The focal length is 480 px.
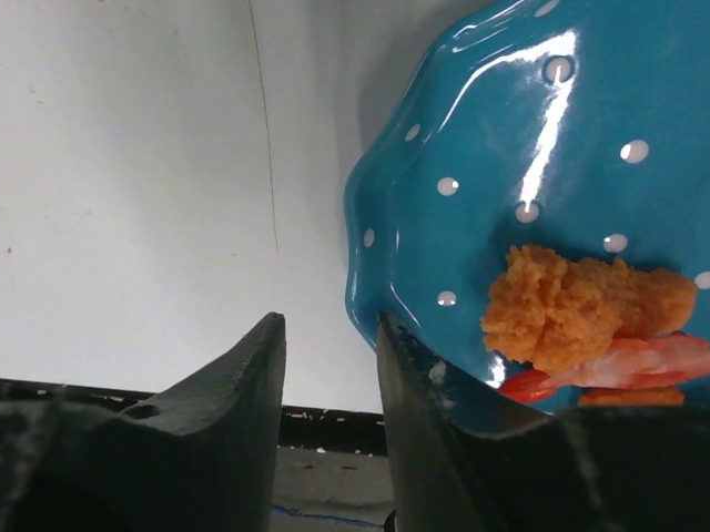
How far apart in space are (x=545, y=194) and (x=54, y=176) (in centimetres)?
20.0

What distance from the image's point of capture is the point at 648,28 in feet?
0.449

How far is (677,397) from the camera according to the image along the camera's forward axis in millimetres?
177

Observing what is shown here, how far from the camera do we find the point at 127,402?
27.4cm

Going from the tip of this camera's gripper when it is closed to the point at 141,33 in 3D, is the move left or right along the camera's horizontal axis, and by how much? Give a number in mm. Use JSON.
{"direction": "left", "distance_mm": 69}

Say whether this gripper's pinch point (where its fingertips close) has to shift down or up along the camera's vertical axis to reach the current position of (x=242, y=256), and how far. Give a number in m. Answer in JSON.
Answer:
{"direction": "up", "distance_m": 0.022}

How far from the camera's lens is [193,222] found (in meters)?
0.204

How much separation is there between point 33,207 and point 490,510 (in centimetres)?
23.2

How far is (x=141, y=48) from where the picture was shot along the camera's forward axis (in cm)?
16.9

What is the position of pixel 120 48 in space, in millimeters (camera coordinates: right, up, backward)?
(-86, 80, -170)

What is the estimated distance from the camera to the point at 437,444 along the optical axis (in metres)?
0.069

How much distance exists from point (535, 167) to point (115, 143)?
16.1cm

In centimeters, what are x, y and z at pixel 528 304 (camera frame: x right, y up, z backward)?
(5.5, -1.2, -15.4)

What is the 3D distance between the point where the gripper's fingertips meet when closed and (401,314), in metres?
0.055

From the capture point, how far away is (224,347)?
0.239m

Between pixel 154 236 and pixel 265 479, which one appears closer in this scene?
pixel 265 479

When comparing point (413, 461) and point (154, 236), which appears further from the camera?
point (154, 236)

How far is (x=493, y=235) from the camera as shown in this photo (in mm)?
177

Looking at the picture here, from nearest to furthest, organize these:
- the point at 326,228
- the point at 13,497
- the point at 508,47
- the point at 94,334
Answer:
the point at 13,497
the point at 508,47
the point at 326,228
the point at 94,334

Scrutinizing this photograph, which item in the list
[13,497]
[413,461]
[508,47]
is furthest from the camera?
[508,47]

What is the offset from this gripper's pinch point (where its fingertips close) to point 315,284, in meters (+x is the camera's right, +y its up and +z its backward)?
(-0.010, 0.010, -0.062)

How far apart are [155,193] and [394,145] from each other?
10.4 centimetres

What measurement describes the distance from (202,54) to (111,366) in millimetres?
179

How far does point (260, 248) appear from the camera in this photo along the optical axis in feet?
0.674

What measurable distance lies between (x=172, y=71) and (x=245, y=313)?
0.358ft

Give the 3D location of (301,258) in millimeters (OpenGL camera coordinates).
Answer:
(-23, 3, -205)

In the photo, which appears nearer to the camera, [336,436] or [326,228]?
[326,228]
